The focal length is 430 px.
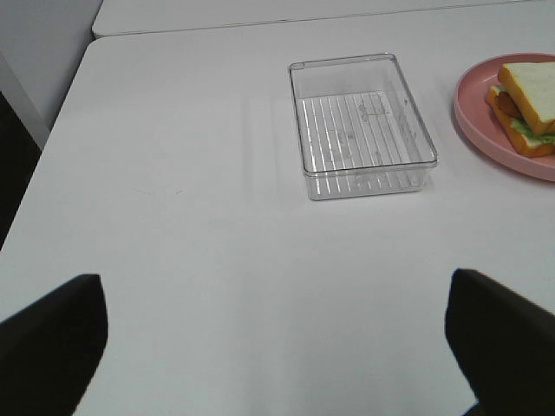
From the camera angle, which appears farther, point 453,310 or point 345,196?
point 345,196

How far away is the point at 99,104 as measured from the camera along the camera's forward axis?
1.907ft

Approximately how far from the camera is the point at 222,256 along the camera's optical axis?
1.368ft

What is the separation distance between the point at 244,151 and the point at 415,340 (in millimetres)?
276

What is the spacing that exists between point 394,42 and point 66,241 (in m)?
0.511

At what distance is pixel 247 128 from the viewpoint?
534 mm

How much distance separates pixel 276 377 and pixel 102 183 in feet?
0.953

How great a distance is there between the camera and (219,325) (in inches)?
14.64

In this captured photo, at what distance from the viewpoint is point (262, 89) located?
0.582 m

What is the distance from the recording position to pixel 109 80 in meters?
0.615

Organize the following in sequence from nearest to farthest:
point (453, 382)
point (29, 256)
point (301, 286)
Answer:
point (453, 382) → point (301, 286) → point (29, 256)

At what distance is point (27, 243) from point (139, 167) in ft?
0.452

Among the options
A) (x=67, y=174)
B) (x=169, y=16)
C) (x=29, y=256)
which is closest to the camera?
(x=29, y=256)

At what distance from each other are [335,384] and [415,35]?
20.33 inches

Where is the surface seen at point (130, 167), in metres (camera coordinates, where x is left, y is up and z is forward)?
(0.170, 0.025, 0.501)

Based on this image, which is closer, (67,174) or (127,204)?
(127,204)

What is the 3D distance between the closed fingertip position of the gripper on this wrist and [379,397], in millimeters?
255

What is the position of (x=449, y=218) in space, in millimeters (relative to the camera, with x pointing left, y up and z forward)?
(-174, -30, 430)

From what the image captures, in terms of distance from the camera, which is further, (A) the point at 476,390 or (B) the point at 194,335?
(B) the point at 194,335

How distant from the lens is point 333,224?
17.07 inches

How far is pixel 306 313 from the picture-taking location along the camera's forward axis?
0.374 m

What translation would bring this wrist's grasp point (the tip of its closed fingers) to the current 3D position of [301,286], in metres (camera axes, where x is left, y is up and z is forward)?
(-0.023, -0.058, 0.271)

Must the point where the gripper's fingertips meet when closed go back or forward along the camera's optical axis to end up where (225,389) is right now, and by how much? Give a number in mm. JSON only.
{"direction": "forward", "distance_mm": 217}

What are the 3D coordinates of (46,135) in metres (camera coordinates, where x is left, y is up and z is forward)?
(0.302, 0.070, 0.568)

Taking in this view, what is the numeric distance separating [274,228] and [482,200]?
0.216 m

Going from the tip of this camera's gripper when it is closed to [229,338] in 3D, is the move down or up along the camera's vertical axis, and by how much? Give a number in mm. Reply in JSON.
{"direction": "down", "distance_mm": 95}

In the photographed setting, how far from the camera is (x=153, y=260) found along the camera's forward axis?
1.372 feet
